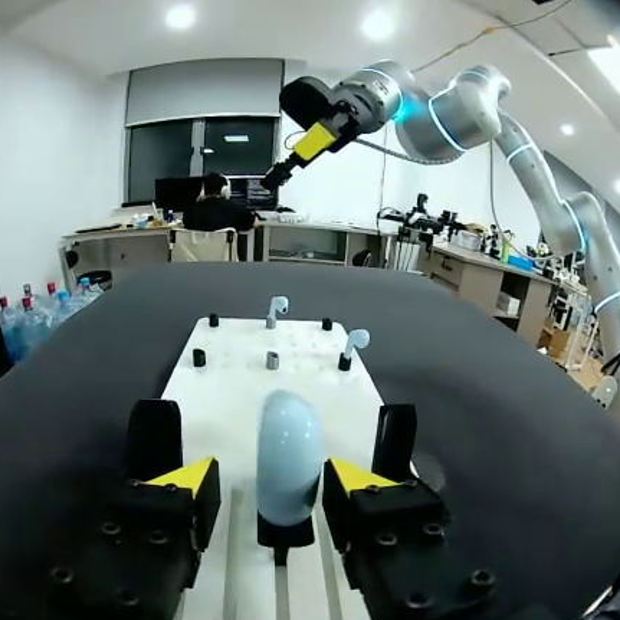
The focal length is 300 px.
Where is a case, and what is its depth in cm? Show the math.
Position in the image: (285, 452)
Opposite edges: (256, 458), (324, 458)
Size in pixels = 324 - 256 = 68 px
Physical size ≈ 2.2 cm
Distance = focal length × physical size / size in pixels = 300 × 2.2 / 68 = 9.7 cm
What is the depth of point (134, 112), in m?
2.141
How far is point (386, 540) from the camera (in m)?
0.061
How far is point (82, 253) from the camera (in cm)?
249.0
